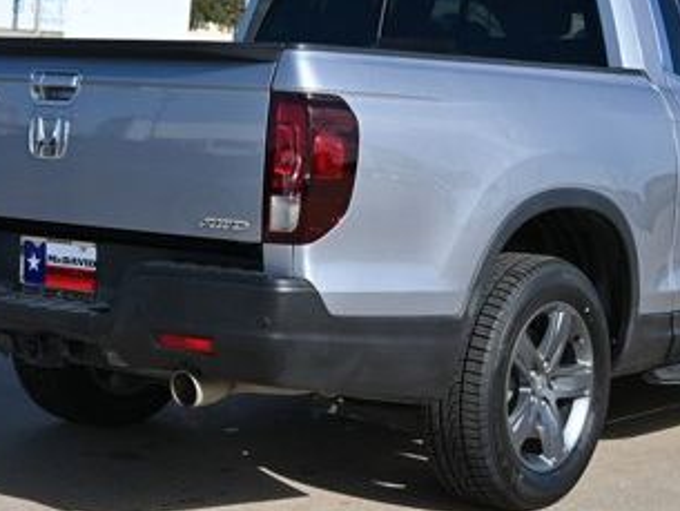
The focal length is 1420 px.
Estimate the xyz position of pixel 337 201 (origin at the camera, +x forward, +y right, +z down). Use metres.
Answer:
(3.81, -0.01, -0.14)

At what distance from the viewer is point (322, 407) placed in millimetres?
4468

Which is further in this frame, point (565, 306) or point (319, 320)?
point (565, 306)

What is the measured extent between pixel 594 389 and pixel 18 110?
206 centimetres

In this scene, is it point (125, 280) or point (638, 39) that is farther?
point (638, 39)

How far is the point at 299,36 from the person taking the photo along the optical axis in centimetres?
574

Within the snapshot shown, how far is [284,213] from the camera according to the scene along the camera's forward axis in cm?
378

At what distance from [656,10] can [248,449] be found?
2.21 metres

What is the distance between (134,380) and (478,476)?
1.55 m

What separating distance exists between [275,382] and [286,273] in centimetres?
30

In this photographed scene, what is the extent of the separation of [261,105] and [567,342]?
57.8 inches

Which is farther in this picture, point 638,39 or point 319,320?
point 638,39

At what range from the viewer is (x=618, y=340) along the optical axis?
492 cm

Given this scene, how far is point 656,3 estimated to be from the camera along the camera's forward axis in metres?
5.09

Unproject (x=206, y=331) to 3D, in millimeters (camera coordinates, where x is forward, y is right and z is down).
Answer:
(3839, -357, 201)

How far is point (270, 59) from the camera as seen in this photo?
380 centimetres

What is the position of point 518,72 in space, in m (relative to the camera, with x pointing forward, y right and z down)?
(4.32, 0.55, -0.56)

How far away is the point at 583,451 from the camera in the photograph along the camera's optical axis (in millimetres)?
4711

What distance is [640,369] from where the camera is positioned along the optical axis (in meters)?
5.05

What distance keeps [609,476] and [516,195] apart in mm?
1380

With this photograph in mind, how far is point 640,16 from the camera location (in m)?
4.98
